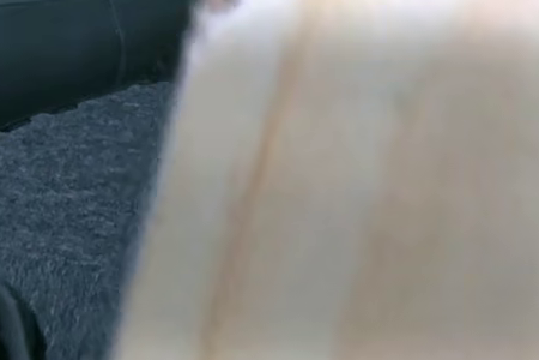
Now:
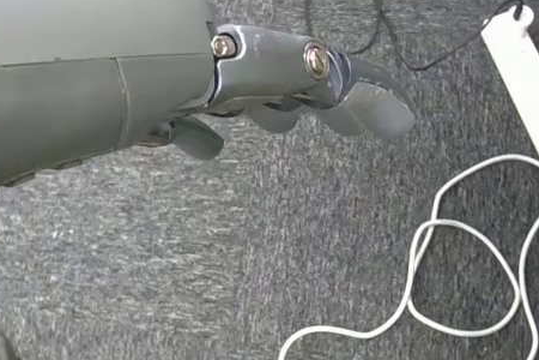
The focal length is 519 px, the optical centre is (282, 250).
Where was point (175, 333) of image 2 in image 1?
[64, 263]
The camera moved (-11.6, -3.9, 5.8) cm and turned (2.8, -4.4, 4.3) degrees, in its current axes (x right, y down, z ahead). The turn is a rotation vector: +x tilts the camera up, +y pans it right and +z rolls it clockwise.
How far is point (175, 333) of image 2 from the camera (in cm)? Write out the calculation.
In image 1: (64, 263)
Lens distortion: small
Corrected for the turn = (64, 263) rotated by (-2.8, 4.4, -4.3) degrees = (111, 302)
Parallax in x = 111 - 175 = -64 px
Pixels from centre = 111 - 282 = -171 px
Depth = (focal length * move right - pixels from centre * move ahead) / parallax = (519 * (-11.6) - (-171) * 5.8) / (-64) = (-6020.4 - (-991.8)) / (-64) = -5028.6 / (-64) = 78.6 cm
